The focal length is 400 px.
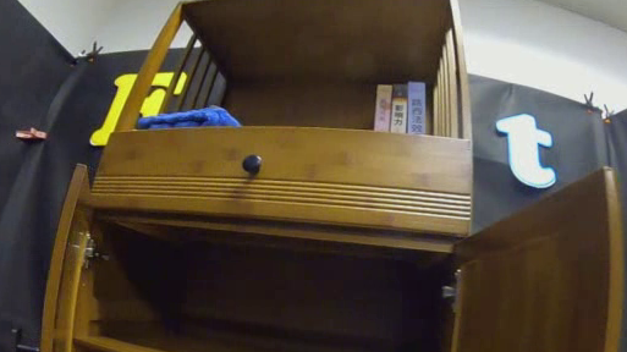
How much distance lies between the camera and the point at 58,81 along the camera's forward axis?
1.229 m

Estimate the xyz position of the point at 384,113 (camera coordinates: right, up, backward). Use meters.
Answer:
(0.145, 0.153, -0.804)

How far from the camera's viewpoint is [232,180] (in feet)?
1.745

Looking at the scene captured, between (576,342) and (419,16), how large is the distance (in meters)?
0.786

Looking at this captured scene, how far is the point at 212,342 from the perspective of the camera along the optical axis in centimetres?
68.2

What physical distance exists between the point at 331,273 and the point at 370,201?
1.334 ft

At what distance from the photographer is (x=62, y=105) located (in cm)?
121.1

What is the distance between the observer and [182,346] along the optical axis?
590 mm

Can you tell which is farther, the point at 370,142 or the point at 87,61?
the point at 87,61

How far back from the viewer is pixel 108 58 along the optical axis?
1305 mm

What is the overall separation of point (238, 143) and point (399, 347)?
0.573 m

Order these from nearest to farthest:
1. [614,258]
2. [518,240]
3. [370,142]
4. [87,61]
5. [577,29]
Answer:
[614,258], [518,240], [370,142], [87,61], [577,29]

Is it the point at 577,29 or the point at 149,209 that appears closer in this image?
the point at 149,209

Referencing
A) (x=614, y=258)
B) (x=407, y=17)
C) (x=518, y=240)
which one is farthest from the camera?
(x=407, y=17)

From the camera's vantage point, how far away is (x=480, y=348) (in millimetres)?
304

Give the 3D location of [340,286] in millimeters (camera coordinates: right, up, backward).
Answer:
(59, -271, -816)

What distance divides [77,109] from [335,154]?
1.117 m

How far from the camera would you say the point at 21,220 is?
99.3cm

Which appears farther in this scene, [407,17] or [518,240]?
[407,17]

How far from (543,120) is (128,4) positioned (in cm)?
234.3

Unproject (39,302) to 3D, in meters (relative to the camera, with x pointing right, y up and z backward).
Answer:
(-0.882, -0.394, -0.965)

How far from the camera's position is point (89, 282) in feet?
1.757

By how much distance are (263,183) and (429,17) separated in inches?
22.32
